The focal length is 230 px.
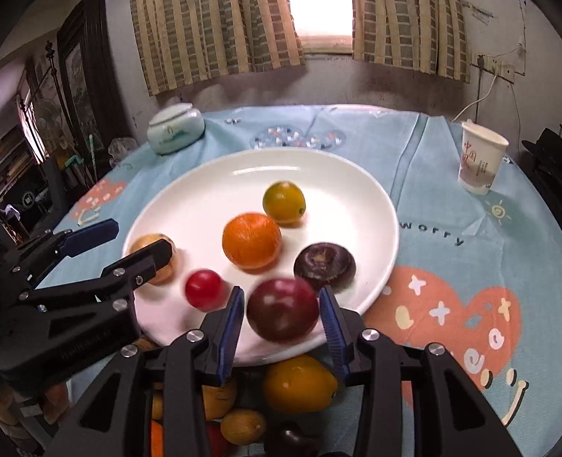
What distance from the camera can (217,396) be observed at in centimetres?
9.9

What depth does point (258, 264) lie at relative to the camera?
0.561ft

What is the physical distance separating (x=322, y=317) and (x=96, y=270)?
27.7 centimetres

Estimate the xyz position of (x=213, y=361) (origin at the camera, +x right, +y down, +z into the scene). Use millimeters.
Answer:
(-23, 44, 65)

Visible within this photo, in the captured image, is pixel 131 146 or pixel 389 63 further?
pixel 131 146

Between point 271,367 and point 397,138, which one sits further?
point 397,138

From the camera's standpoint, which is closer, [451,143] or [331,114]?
[451,143]

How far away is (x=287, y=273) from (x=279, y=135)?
0.975ft

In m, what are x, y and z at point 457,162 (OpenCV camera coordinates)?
(0.281, -0.108, 0.274)

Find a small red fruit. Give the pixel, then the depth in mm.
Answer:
(204, 290), 153 mm

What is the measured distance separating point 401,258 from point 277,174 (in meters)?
0.17

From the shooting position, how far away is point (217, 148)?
1.276ft

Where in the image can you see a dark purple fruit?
(324, 266)

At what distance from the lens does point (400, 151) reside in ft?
1.01

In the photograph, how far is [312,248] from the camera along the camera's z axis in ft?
0.55

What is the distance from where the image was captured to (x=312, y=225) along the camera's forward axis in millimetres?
215

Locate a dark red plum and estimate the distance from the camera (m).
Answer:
(283, 310), 0.104 m

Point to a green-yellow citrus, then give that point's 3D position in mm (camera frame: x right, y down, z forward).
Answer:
(283,202), at (2, -23, 200)

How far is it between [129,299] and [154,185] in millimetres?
307

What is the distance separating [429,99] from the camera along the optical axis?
69.9 centimetres

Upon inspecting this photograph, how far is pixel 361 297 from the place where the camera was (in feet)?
0.43
